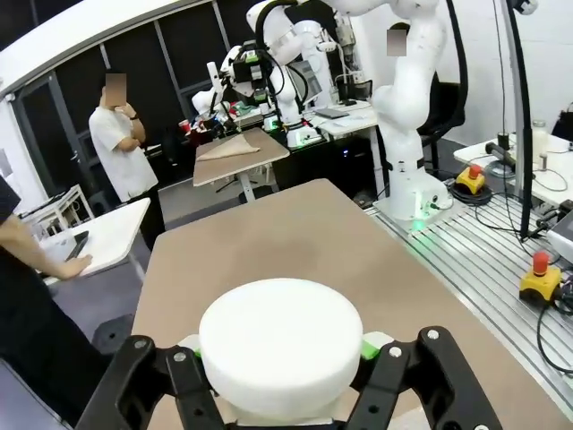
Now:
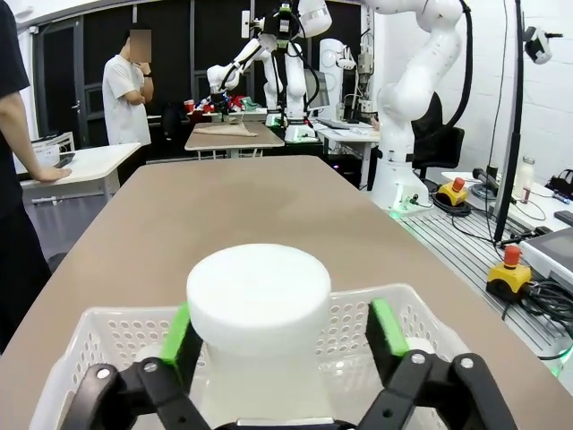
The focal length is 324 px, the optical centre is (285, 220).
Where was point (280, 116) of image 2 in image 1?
[277, 117]
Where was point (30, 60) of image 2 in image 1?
[17, 126]
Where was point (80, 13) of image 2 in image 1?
[49, 69]
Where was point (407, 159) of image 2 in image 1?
[419, 165]
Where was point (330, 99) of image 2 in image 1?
[321, 83]
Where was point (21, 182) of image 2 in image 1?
[46, 280]
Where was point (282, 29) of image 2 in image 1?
[255, 76]
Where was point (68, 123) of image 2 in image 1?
[72, 175]
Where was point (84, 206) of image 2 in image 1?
hidden
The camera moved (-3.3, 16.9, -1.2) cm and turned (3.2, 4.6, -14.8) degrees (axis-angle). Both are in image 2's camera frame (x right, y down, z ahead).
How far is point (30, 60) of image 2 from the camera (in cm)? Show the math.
Same point in image 1: (17, 126)
Lens distortion: too large to triangulate
Estimated depth ≈ 362.1 cm
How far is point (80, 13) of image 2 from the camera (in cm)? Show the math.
Same point in image 1: (49, 69)
Lens distortion: too large to triangulate
Estimated depth ≈ 356.2 cm
